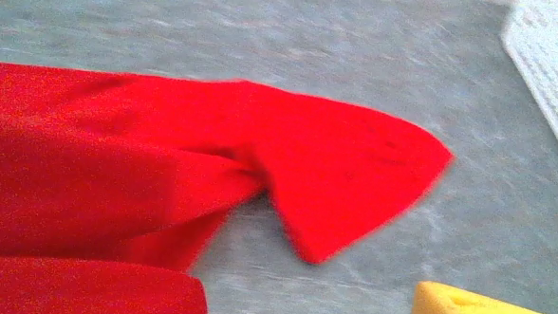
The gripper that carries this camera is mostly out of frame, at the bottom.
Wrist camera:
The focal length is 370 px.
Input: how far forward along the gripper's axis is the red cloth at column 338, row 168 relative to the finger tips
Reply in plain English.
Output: Along the tool axis, the red cloth at column 338, row 168 sits beyond the tool tip by 18.2 centimetres.
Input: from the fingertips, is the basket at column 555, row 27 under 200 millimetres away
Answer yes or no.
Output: No.
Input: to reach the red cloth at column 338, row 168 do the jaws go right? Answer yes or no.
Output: Yes.
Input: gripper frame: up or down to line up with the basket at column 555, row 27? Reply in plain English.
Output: In the end effector's frame, the vertical direction toward the basket at column 555, row 27 is up.
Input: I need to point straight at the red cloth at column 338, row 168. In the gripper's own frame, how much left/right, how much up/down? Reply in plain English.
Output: To line the gripper up with the red cloth at column 338, row 168 in its own frame, it should move 2.3 centimetres to the right and 5.6 centimetres down.
